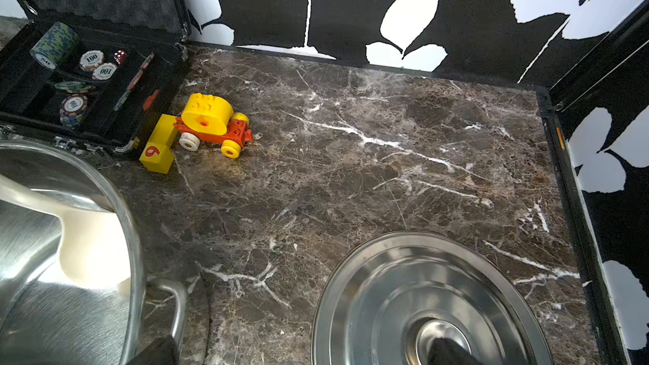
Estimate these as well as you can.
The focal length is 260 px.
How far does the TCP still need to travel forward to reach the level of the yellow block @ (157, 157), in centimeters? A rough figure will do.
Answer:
about 28 centimeters
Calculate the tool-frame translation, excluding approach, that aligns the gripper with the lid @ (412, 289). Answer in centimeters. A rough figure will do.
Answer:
13 centimeters to the right; 14 centimeters down
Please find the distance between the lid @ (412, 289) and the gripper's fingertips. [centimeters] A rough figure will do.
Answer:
about 25 centimeters
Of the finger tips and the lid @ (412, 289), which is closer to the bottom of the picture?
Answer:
the finger tips
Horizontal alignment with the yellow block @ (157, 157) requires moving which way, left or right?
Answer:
left
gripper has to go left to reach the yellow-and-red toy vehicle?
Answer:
yes
